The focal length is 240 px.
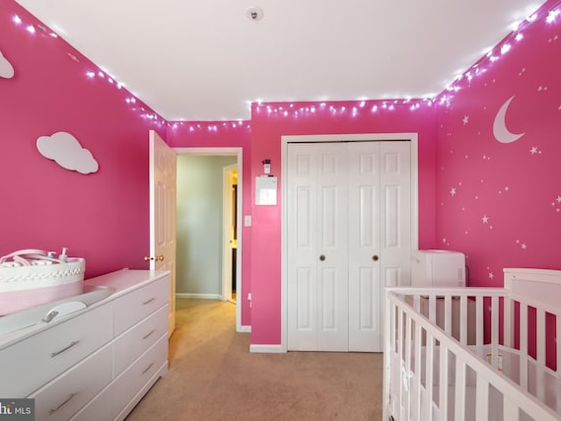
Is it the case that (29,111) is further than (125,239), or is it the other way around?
(125,239)

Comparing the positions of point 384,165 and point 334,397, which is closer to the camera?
point 334,397

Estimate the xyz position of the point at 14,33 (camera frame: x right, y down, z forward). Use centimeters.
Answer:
(-139, -92, 128)

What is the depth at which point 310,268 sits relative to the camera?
235cm

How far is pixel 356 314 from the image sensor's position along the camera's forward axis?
7.59 ft

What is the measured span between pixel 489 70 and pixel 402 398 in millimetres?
2079

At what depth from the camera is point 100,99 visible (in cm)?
184

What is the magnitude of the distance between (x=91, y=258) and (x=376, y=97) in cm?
265

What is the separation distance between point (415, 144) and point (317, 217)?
1.14 meters

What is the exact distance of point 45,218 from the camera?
142 centimetres

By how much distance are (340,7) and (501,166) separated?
135cm

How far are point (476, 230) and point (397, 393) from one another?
1226 millimetres

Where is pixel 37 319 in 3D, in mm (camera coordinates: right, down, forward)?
(-1011, 456, 1028)

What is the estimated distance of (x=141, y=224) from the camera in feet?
7.72

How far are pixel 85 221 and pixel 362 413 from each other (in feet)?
7.37

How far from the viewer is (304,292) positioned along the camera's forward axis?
2.35m

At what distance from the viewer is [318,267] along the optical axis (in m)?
2.34

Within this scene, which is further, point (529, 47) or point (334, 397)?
point (334, 397)

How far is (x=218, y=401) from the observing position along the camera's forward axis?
1676 millimetres

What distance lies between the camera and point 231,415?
1.56m

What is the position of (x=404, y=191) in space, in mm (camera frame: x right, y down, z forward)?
(1169, -177, 2293)

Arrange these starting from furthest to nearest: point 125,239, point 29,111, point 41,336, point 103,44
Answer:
point 125,239
point 103,44
point 29,111
point 41,336

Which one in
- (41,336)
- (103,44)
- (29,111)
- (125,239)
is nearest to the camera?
(41,336)
